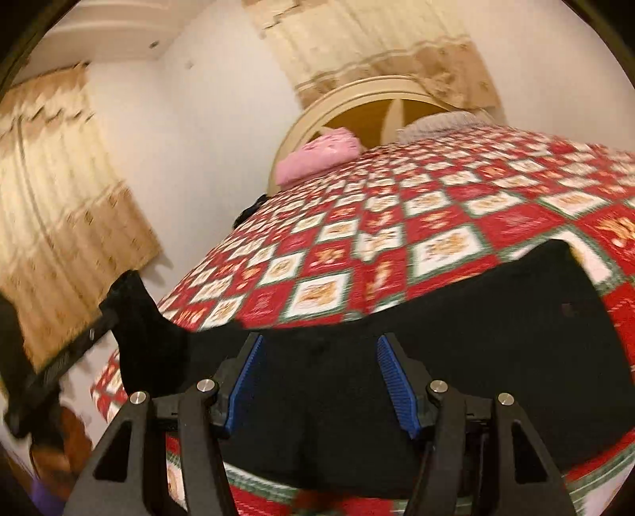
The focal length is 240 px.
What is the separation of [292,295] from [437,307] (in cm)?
21.3

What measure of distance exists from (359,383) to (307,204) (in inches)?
30.88

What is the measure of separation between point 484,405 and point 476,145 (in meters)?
0.905

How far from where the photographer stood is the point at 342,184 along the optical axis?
0.855 meters

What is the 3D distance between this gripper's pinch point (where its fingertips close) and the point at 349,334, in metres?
0.074

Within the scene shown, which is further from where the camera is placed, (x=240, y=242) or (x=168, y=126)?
(x=168, y=126)

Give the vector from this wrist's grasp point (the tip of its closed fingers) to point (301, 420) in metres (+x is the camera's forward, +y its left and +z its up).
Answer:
(0.013, 0.013, -0.064)

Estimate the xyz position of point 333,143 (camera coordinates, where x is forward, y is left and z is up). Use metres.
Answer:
(1.371, -0.087, 0.800)

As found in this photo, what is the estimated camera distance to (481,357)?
4.40 inches

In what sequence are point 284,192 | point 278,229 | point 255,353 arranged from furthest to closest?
point 284,192, point 278,229, point 255,353

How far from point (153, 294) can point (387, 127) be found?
1967mm

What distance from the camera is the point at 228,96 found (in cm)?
157.9

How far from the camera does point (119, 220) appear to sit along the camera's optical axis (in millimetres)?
1076

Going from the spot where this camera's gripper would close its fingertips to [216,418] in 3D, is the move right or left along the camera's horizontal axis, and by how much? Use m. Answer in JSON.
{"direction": "left", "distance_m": 0.032}

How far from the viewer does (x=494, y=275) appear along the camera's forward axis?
0.147 m

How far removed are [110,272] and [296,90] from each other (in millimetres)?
1783

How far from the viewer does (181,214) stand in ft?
5.405

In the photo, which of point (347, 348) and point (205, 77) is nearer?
point (347, 348)

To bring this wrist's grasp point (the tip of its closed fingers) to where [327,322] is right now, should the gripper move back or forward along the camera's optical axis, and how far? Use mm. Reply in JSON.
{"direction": "forward", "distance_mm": 120}

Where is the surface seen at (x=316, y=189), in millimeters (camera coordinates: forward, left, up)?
(1031, 14, 363)

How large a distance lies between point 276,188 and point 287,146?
0.369 meters

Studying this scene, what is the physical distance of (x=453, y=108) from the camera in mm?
1208

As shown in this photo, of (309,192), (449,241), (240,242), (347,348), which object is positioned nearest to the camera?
(347,348)

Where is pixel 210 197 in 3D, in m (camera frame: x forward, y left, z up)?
(1.954, 0.977, 0.663)

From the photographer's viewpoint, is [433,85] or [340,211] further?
[433,85]

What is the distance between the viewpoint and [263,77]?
57.08 inches

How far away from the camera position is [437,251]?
243mm
